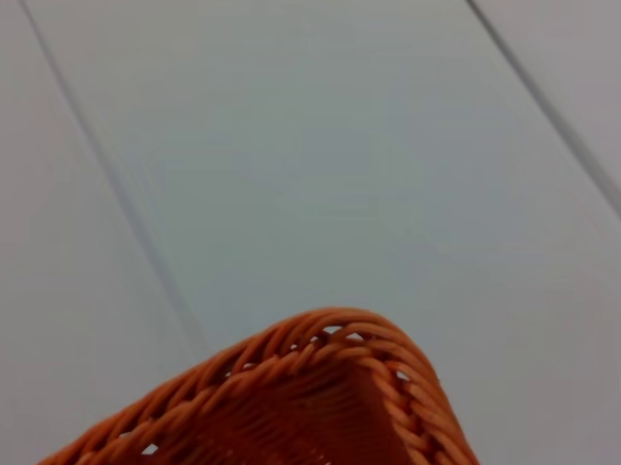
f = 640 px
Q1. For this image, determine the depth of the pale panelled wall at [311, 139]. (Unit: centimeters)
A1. I'd estimate 36.6 cm.

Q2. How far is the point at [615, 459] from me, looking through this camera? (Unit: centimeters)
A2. The camera is 29.2 cm from the point at [615, 459].

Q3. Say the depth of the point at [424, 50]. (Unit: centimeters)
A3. Around 38.8 cm.

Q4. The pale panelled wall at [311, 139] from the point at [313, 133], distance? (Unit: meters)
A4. 0.004 m or so.

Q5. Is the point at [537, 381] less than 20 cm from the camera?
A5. No.

